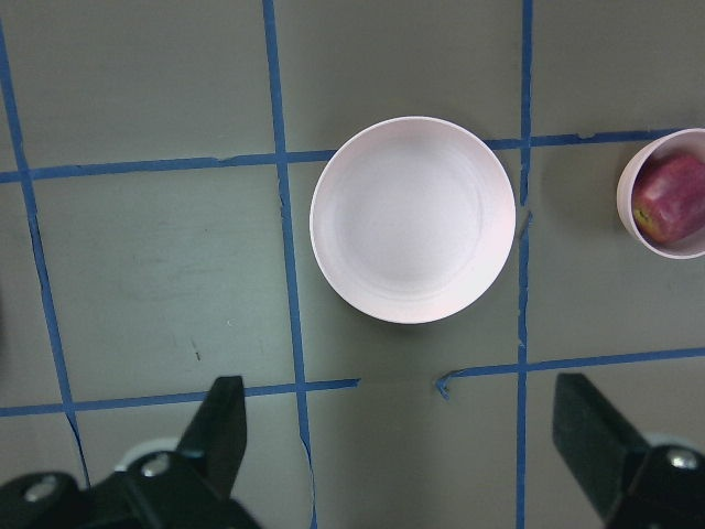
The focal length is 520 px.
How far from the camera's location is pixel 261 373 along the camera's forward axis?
0.54 metres

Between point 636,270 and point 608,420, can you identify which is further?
point 636,270

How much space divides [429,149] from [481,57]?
3.92 inches

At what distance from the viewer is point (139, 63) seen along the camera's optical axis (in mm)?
465

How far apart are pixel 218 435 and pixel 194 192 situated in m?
0.41

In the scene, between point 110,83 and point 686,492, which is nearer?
point 686,492

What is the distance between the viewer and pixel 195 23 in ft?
1.52

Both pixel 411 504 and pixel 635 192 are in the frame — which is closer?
pixel 635 192

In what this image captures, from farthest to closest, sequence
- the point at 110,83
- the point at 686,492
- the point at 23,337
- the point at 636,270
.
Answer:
the point at 636,270 → the point at 23,337 → the point at 110,83 → the point at 686,492

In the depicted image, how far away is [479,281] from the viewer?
511 mm

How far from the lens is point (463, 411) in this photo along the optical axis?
1.849ft

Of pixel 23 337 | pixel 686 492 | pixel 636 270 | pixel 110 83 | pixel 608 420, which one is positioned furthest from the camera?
pixel 636 270

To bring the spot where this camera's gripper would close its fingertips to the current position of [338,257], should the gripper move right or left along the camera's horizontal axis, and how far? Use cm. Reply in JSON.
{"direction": "left", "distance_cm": 3.4}

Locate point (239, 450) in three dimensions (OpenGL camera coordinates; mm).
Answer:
(-33, -51, -139)

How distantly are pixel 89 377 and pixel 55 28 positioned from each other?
331 mm

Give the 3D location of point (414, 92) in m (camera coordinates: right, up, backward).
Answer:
(0.051, 0.162, -0.490)

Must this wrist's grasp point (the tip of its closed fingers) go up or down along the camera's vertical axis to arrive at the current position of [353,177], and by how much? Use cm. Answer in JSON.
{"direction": "up", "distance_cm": 11.9}

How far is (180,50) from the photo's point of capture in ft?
1.53

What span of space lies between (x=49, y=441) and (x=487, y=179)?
0.52 metres

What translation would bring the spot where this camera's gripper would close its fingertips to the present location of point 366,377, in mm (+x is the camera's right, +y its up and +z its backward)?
(-6, -83, -387)

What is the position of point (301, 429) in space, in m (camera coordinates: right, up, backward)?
(-0.065, -0.179, -0.552)

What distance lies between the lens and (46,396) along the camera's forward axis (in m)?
0.52

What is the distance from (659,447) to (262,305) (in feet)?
1.46

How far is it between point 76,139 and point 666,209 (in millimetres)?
545

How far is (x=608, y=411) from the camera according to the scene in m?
0.12

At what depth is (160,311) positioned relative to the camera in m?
0.51

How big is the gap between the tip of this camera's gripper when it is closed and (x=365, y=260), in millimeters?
356
